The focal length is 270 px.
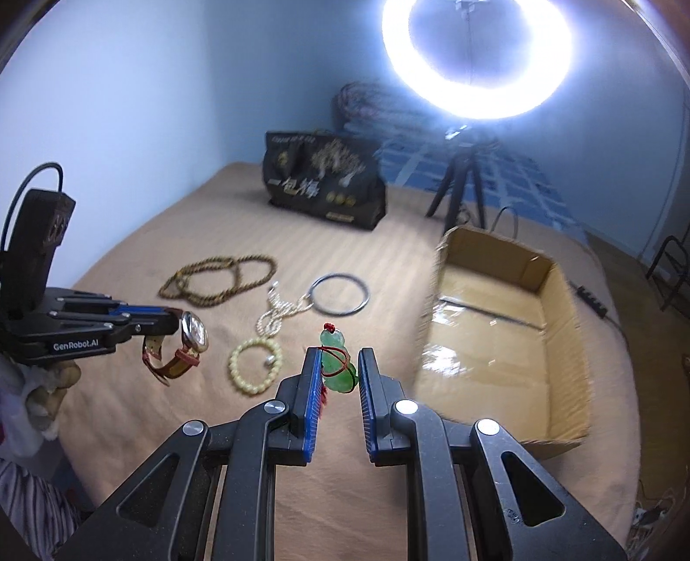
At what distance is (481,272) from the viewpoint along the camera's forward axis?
34.6cm

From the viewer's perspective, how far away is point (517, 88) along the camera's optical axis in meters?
0.220

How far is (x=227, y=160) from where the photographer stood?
26.19 inches

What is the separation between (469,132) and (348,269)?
26.7 cm

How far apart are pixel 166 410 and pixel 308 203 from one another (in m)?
0.386

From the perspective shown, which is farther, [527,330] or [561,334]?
[527,330]

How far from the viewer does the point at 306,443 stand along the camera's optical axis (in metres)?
0.067

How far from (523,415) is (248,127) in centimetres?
89.7

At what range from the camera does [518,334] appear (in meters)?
0.268

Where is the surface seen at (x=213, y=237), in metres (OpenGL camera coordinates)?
(-0.228, 0.077, -0.424)

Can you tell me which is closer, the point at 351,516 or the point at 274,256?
the point at 351,516

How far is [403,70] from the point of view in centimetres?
29.2

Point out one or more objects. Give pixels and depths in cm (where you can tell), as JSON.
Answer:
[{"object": "pale bead bracelet", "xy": [254, 366]}, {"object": "open cardboard box", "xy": [498, 333], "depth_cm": 27.1}, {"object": "green gourd pendant", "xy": [339, 368], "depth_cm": 11.9}]

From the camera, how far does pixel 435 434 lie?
64 millimetres

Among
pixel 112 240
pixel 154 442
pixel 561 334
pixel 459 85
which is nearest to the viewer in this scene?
pixel 154 442

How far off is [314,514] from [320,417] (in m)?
0.089

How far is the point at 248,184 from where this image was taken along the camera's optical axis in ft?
1.934

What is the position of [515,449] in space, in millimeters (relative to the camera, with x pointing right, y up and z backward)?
(48, -47, -53)
